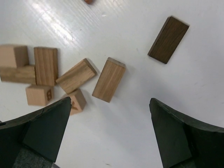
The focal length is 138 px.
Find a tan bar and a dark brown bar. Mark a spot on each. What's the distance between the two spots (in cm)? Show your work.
Tan bar: pixel (108, 79), depth ≈ 19.7 cm
Dark brown bar: pixel (168, 39), depth ≈ 18.9 cm
Gap across the image ≈ 10.0 cm
Depth gap = 19.7 - 18.9 = 0.8 cm
Total distance = √(gap across the image² + depth gap²) = √(10.0² + 0.8²) = 10.0 cm
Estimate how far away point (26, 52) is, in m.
0.21
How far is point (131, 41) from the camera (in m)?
0.21
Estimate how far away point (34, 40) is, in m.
0.21
